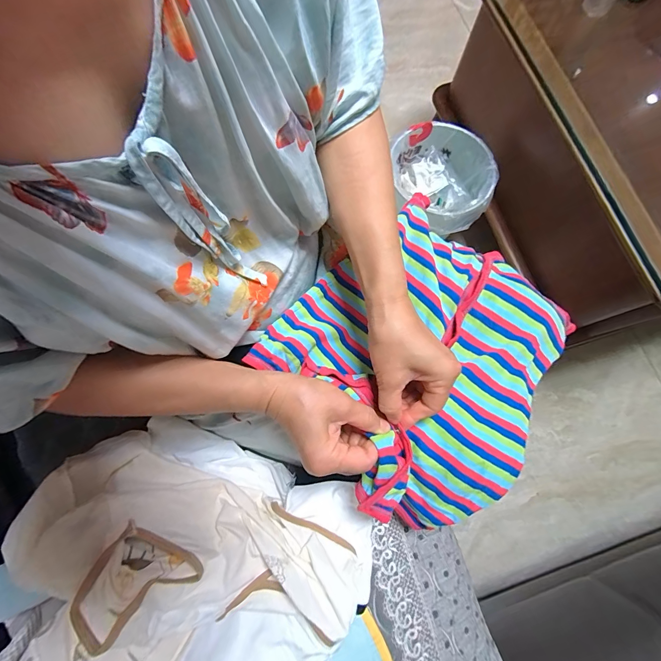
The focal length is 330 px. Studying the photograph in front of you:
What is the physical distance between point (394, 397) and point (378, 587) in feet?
0.804

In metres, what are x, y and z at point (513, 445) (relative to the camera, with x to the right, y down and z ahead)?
(0.195, 0.123, 0.350)

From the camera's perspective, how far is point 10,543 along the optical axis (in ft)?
0.941

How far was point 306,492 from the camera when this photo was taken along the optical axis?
0.386 meters

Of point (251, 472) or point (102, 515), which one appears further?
point (251, 472)

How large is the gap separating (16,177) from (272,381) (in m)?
0.219

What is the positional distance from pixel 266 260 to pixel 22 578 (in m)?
0.340

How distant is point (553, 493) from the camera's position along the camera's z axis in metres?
0.790

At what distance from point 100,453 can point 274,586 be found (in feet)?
0.761

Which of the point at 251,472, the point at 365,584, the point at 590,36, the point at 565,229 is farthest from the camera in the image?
the point at 590,36

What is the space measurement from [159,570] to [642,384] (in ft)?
3.664

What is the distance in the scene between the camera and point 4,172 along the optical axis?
0.469 ft

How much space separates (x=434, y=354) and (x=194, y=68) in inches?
10.32

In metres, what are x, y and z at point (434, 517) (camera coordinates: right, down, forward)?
(0.112, 0.202, 0.355)

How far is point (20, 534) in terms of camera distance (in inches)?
11.45

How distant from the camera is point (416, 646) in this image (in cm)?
36.6

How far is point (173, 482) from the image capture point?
0.355m

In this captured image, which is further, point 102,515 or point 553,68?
point 553,68

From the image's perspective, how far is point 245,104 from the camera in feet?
0.676

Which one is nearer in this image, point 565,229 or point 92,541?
point 92,541

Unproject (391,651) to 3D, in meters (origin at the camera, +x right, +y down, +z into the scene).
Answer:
(0.066, 0.351, 0.358)

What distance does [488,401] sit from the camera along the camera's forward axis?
36.8cm

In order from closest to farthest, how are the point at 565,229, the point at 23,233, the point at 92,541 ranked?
the point at 23,233 < the point at 92,541 < the point at 565,229
